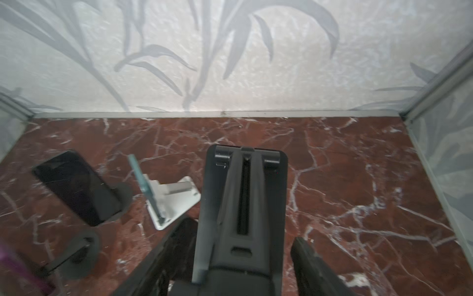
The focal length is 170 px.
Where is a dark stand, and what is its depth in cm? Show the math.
Position in the image: (76, 261)
Edges: (64, 251), (86, 275)
Size in pixels = sqrt((86 - 64)^2 + (275 - 251)^2) = 33 px
True size: about 6.3 cm
Depth = focal length * true size / size in pixels = 170 * 6.3 / 33 = 32.5 cm
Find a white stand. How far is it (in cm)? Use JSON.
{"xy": [186, 196], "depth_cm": 36.9}
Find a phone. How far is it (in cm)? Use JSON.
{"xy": [66, 174], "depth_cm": 29.5}
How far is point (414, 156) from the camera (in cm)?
36.8
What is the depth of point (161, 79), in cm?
43.7
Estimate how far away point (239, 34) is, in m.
0.33
